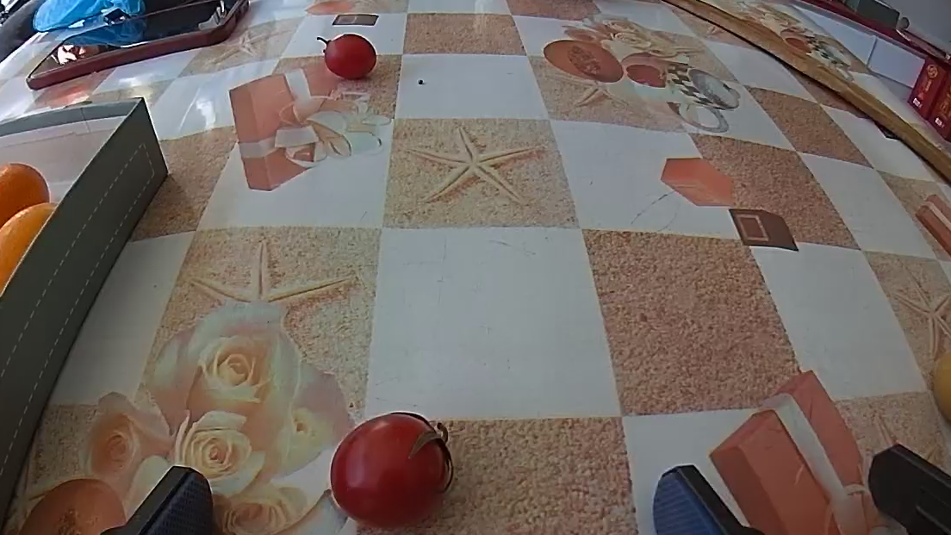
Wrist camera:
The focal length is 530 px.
**Starting your eye at the phone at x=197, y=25 in the image and moving it to the dark red fruit at x=389, y=472, does your gaze move left or right?**
right

**Which one, the dark red fruit at x=389, y=472 or the phone, is not the leftmost of the two?**
the dark red fruit

**Would the camera flash's light be weaker by the time it reached the phone than at the dark red fruit at x=389, y=472?**
yes

**Sweeping a ruler's edge bottom-to-top across the picture, which object does it meet first, the dark red fruit at x=389, y=472 or the phone?**
the dark red fruit

